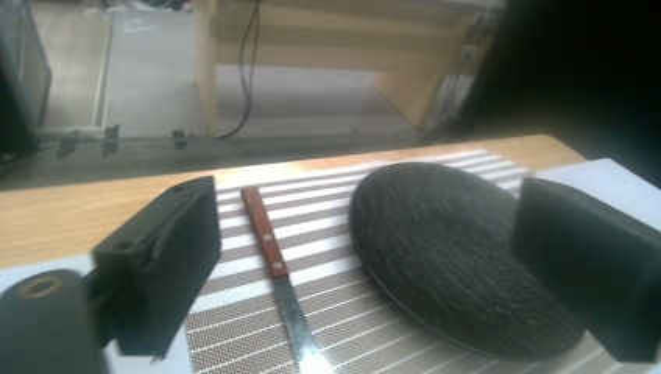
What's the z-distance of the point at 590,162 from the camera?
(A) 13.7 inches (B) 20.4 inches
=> (B)
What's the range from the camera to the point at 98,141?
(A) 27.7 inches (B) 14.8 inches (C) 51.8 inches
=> (C)
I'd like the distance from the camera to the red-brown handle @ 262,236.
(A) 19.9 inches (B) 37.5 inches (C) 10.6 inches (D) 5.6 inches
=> (C)
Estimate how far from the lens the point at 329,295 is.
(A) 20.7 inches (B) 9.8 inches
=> (B)
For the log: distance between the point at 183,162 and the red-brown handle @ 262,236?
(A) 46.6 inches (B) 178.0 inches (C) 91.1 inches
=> (A)
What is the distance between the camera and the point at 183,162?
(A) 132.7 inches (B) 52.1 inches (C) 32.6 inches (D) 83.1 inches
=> (B)
